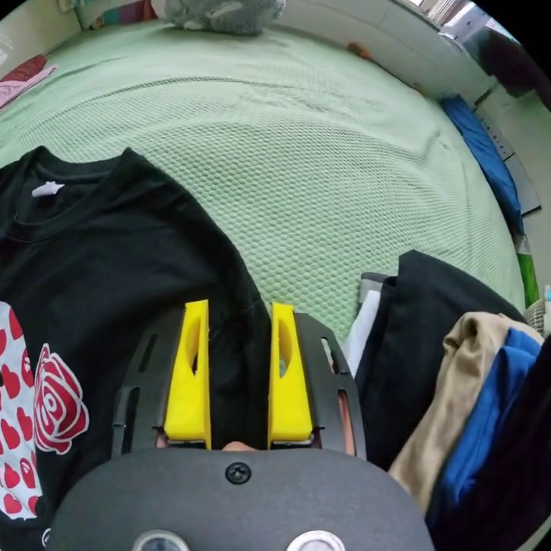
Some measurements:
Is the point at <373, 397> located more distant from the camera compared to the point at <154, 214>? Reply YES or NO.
NO
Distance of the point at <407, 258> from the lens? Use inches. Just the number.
6.7
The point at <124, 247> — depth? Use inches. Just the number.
6.8
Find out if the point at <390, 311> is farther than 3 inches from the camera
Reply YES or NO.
YES
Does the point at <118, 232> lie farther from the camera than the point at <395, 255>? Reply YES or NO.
NO
